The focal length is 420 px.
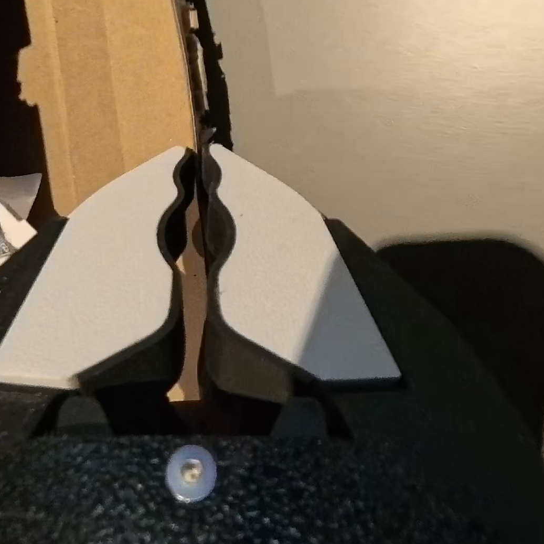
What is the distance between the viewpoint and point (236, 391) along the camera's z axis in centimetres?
7.9

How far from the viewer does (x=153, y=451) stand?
0.055 metres

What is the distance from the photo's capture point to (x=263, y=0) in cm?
12.6

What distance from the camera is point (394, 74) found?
12.1cm

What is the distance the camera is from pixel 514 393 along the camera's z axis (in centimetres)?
13.7

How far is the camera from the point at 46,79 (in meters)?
0.156

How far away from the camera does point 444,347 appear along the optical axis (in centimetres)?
7.8

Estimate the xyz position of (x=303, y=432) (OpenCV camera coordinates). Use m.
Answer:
(0.003, 0.020, 0.063)

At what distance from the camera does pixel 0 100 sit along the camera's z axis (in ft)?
0.562

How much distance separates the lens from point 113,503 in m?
0.050
